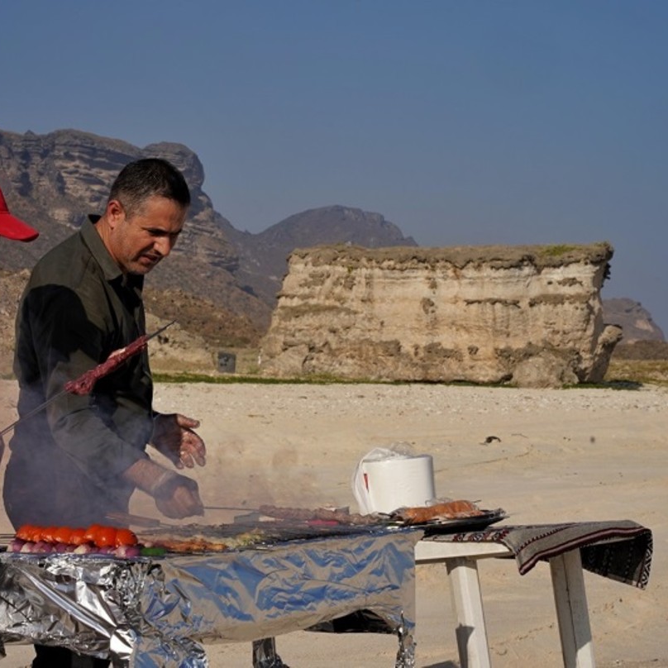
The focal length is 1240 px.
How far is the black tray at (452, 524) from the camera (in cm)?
477.3
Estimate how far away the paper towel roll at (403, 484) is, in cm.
496.9
